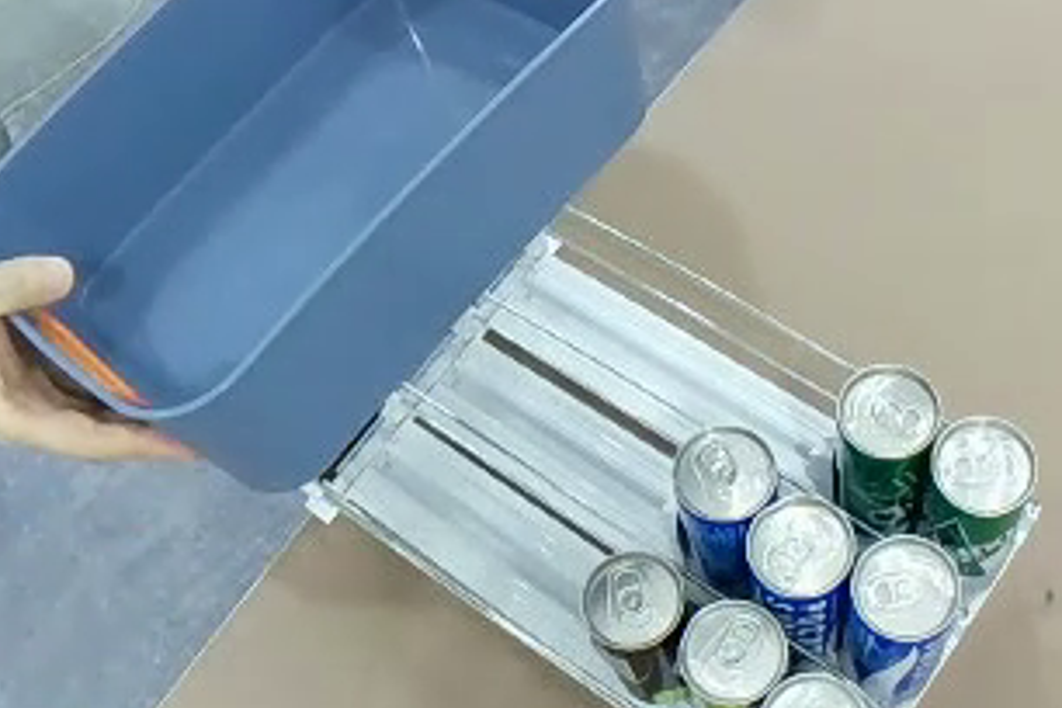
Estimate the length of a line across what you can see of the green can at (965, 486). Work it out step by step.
Real size ≈ 4.9 cm
Endpoints: (931, 469), (1021, 514)
Size in pixels = √((1021 − 931)² + (514 − 469)²) = 101 px
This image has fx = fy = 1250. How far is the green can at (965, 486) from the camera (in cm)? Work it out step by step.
Depth = focal length × real size / size in pixels = 1250 × 4.9 / 101 = 60.6 cm
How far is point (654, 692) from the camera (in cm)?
68.1
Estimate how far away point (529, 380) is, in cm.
79.1
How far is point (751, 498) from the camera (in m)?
0.60
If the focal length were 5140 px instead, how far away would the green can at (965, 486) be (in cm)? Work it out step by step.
Depth = focal length × real size / size in pixels = 5140 × 4.9 / 101 = 249.4 cm
